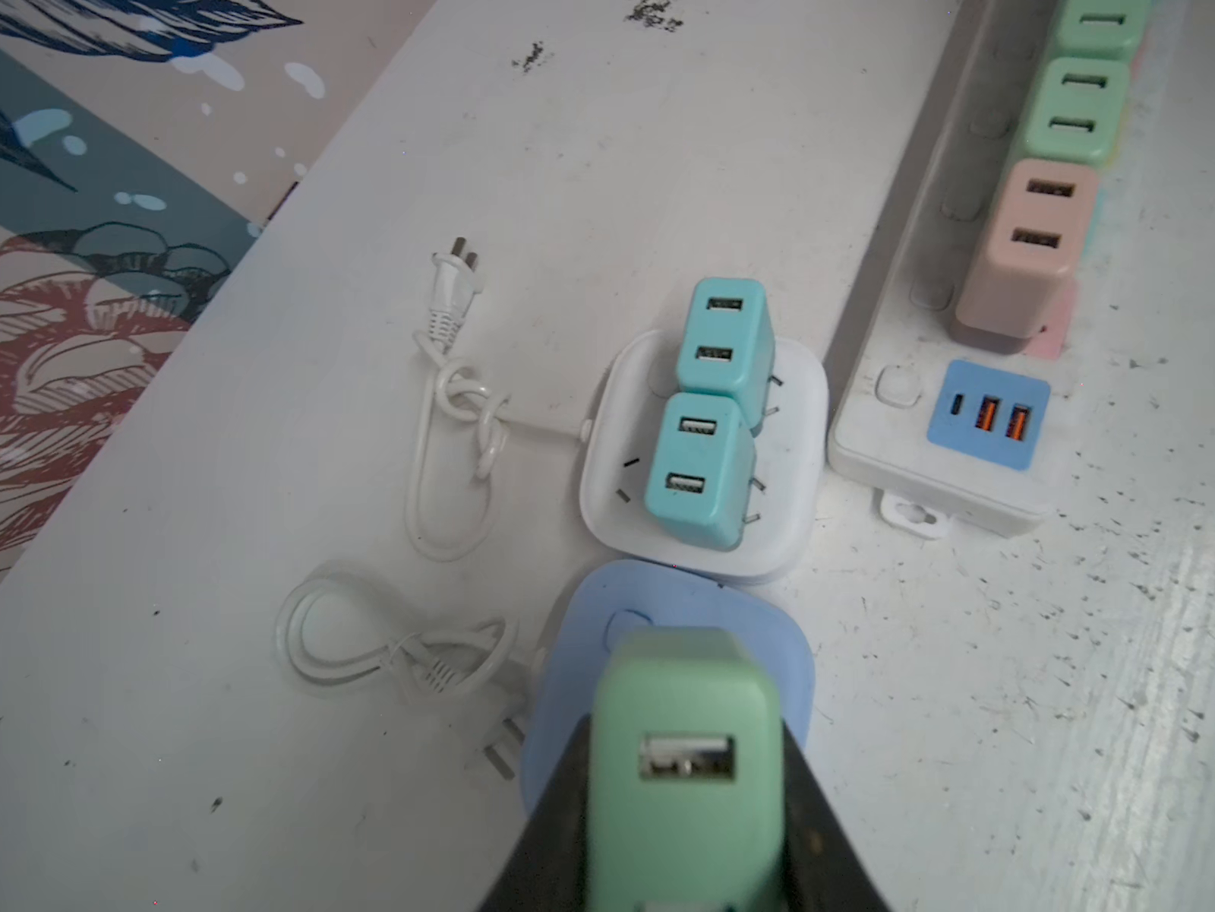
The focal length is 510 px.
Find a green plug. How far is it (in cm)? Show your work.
Location: (685, 805)
Edges: (590, 769), (782, 769)
Apparent size = 782 - 590 = 192 px
True size ≈ 2.6 cm
Distance = focal length · true size / apparent size = 510 · 2.6 / 192 = 6.9 cm
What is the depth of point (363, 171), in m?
0.386
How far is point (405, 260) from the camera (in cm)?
34.2
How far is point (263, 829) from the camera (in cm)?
23.9
